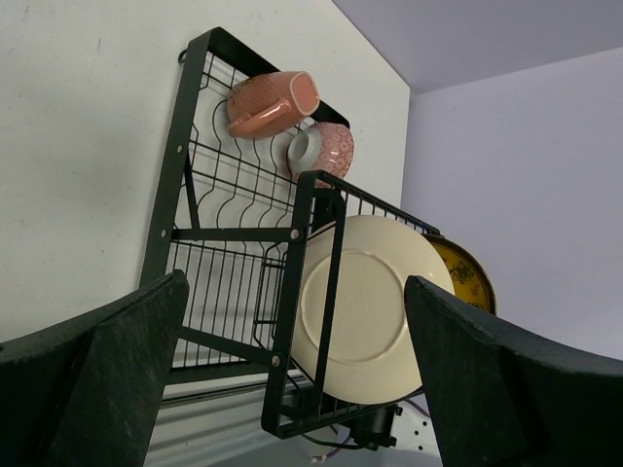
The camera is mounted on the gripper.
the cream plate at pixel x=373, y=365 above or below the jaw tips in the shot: below
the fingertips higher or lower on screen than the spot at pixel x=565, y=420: higher
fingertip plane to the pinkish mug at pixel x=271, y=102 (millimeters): 334
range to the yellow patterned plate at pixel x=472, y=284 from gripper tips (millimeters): 282
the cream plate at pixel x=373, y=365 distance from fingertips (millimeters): 160
